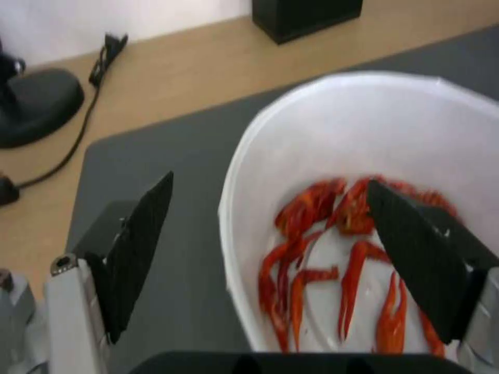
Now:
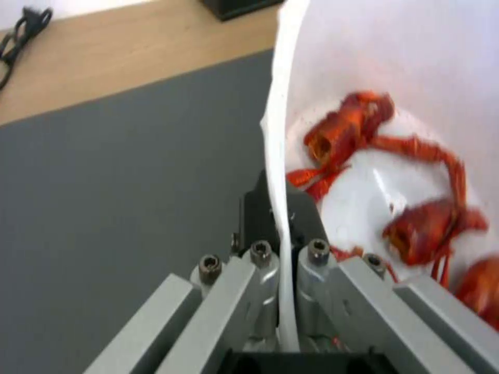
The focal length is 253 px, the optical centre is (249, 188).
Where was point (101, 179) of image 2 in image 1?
[179, 196]
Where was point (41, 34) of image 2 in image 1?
[118, 57]
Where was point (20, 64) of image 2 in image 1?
[104, 86]
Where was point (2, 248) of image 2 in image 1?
hidden
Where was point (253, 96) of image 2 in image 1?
hidden
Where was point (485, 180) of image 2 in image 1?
out of view
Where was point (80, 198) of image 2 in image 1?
hidden
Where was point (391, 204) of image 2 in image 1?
hidden
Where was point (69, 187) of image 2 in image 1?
hidden
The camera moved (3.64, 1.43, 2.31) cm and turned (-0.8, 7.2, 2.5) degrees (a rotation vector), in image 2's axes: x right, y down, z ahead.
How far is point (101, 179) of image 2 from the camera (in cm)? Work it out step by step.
Match in image 1: (179, 196)
Lens distortion: small
Without the rotation = (179, 196) rotated by (0.8, -7.2, -2.5) degrees = (144, 197)
Parallax in x = 144 - 101 = 43 px
Pixels from centre = 144 - 249 = -105 px
Depth = (focal length * move right - pixels from centre * move ahead) / parallax = (253 * 3.64 - (-105) * 2.31) / 43 = (920.92 - (-242.55)) / 43 = 1163.47 / 43 = 27.1 cm
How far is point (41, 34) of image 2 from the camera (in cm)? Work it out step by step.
Match in image 1: (118, 57)
Lens distortion: small, but non-square pixels can throw off triangulation
Depth: about 46.4 cm
